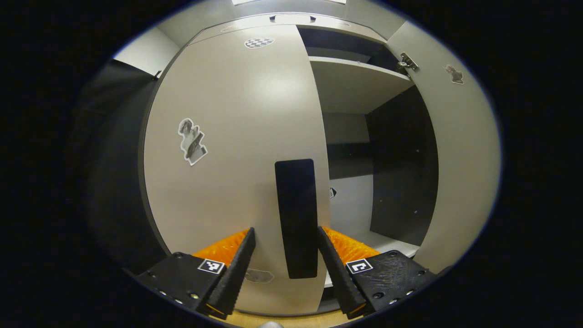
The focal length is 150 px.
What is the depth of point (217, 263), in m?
0.060
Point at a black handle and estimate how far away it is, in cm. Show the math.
Location: (296, 218)
Opposite edges: (279, 220), (317, 217)
Size in the image = √((317 − 279)² + (220 − 217)²) = 38 px
True size ≈ 3.6 cm
Depth = focal length × true size / size in the image = 150 × 3.6 / 38 = 14.2 cm
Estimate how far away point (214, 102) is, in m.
0.147
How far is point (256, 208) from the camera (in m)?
0.144
